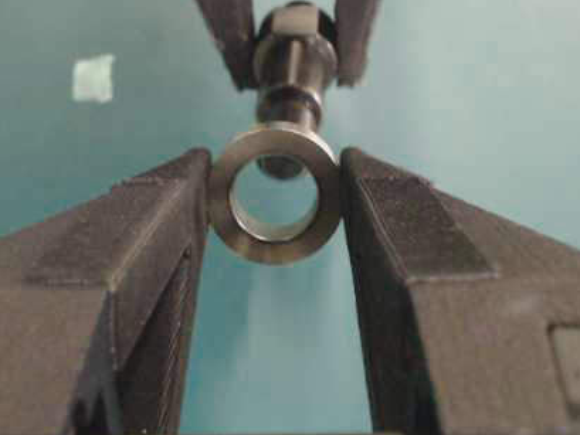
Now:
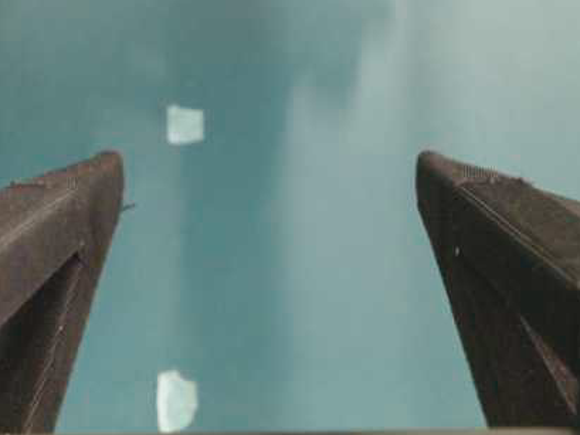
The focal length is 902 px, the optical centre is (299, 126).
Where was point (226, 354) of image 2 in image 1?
out of view
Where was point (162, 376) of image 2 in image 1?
out of view
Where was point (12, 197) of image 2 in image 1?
on the gripper
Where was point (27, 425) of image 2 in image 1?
on the gripper
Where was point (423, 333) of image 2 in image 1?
out of view
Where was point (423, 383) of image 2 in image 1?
out of view
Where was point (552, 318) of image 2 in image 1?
on the gripper
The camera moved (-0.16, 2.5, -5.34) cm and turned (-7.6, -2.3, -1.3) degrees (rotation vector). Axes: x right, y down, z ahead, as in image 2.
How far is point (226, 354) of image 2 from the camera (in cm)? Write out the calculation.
Match in image 1: out of view, so can't triangulate
Estimated depth ≈ 26.2 cm
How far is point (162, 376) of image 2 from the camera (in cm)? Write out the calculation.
Match in image 1: out of view, so can't triangulate
Estimated depth ≈ 25.8 cm
